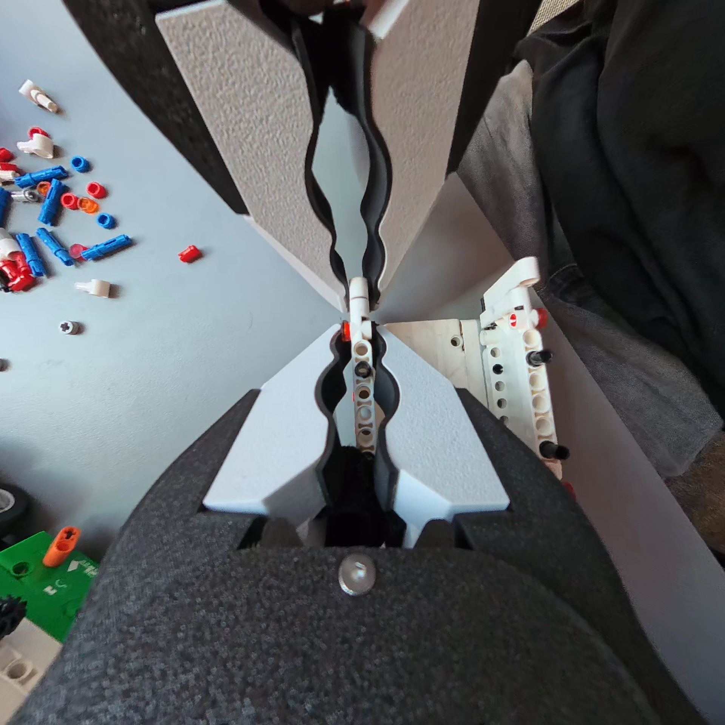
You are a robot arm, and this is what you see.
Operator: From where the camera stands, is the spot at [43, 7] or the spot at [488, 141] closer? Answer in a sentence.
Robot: I'd say the spot at [43, 7].
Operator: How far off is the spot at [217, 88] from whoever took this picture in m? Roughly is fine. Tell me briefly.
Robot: About 0.06 metres from the camera.
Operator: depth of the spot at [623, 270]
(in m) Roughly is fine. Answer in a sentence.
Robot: The depth is 0.25 metres.
